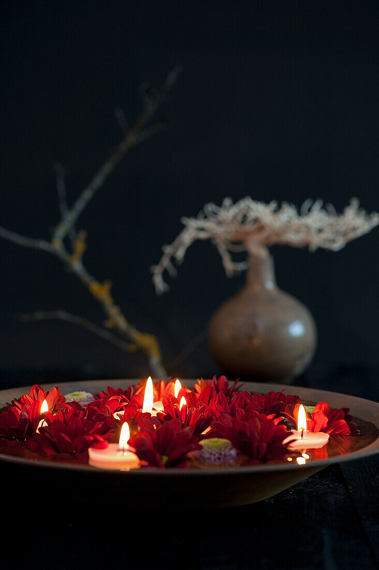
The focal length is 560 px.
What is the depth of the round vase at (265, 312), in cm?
105.4
